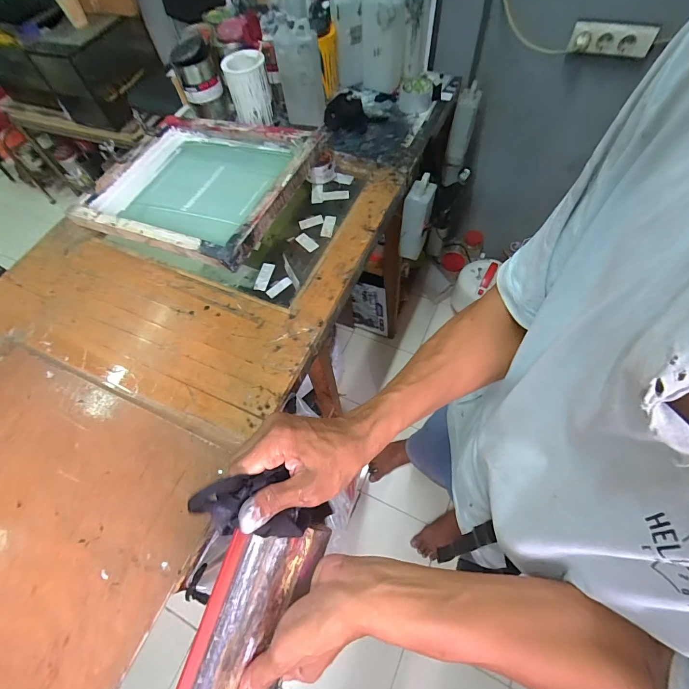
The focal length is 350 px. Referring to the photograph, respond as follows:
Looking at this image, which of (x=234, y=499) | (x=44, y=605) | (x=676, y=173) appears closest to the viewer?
(x=676, y=173)

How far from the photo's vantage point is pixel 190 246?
0.69 metres

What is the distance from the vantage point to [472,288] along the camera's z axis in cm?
141.3

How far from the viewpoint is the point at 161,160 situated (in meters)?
0.92

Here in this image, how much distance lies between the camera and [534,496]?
1.000ft

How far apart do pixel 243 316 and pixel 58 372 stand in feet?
1.17

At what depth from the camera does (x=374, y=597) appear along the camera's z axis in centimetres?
27.9

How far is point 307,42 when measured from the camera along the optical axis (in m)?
0.83

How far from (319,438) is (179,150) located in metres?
0.96

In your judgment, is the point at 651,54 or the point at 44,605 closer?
the point at 44,605

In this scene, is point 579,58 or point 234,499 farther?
point 579,58

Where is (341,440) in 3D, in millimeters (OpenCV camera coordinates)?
(-3, 80, 291)

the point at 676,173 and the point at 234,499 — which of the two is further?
the point at 234,499

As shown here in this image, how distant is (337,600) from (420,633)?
68 mm

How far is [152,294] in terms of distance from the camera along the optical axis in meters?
0.73

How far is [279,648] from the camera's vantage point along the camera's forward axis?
26.7 centimetres

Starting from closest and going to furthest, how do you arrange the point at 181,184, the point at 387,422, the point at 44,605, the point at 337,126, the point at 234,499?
the point at 234,499 → the point at 387,422 → the point at 44,605 → the point at 181,184 → the point at 337,126

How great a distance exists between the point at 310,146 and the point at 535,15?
0.72 meters

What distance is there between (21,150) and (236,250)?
78.21 inches

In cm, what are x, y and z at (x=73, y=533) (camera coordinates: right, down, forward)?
(-40.2, 27.9, 51.1)

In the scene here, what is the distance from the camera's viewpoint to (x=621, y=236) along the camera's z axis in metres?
0.23

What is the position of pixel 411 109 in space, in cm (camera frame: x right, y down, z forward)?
(18.0, -64.0, 97.0)

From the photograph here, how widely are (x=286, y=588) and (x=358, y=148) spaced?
937 millimetres
